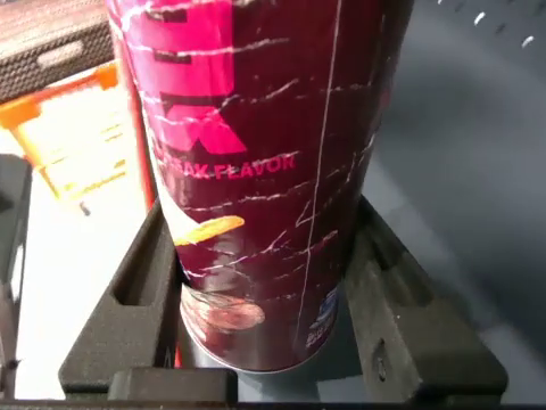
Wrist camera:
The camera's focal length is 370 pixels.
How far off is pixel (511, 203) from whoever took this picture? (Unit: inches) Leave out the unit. 8.9
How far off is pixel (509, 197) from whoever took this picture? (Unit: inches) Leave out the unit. 9.0
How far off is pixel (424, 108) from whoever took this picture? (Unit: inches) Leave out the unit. 11.3
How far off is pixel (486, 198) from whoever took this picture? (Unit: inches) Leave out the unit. 9.0
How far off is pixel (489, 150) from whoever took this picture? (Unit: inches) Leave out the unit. 10.0
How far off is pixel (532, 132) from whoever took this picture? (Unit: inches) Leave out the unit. 10.3
